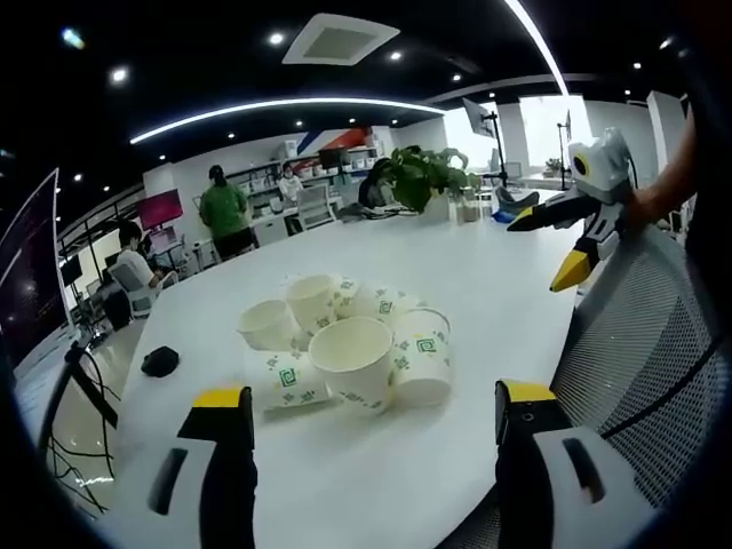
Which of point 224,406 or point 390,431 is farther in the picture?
point 390,431

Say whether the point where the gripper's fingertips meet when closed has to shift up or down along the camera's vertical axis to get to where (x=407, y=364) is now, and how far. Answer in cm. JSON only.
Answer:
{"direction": "down", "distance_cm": 3.0}

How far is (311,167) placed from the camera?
17.372 ft

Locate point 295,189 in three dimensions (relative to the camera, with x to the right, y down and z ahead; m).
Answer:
(-1.350, -1.497, 3.961)

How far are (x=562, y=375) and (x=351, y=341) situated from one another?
239 millimetres

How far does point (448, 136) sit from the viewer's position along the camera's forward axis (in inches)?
208.44

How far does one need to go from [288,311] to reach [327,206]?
119.79 inches

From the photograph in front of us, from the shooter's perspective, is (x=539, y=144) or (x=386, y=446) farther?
(x=539, y=144)

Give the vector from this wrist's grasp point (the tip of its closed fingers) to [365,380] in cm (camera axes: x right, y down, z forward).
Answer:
(-0.3, 4.0, 6.6)

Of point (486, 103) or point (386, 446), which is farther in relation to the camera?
point (486, 103)

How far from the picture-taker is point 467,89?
3.90 m

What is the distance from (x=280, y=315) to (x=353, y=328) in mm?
109

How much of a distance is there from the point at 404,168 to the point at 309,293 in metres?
0.65

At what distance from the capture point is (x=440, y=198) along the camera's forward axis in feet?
2.84

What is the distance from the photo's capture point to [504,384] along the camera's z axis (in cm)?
8.7

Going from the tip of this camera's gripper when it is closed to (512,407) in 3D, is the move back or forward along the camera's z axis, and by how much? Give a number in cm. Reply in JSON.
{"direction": "back", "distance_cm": 5.4}

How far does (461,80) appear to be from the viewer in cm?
361.6

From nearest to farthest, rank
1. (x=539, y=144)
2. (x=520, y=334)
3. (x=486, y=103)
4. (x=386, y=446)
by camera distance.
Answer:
(x=386, y=446) → (x=520, y=334) → (x=539, y=144) → (x=486, y=103)

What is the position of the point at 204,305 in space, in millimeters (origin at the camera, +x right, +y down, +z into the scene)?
(-468, 90, 552)

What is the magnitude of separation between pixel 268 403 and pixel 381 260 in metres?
0.47

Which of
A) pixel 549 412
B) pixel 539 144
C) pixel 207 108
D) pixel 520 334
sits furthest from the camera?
pixel 539 144

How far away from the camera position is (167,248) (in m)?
2.12

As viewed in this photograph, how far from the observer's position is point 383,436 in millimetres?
187

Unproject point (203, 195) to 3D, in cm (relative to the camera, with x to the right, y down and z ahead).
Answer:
(-168.6, -78.5, 189.0)

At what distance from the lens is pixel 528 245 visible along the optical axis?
53.3 centimetres

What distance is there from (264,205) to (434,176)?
16.076 ft

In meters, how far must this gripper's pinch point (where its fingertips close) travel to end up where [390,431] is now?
0.12
